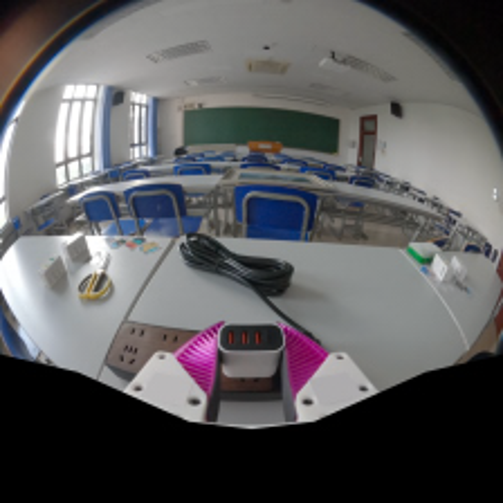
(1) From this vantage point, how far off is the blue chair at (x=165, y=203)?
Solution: 0.970m.
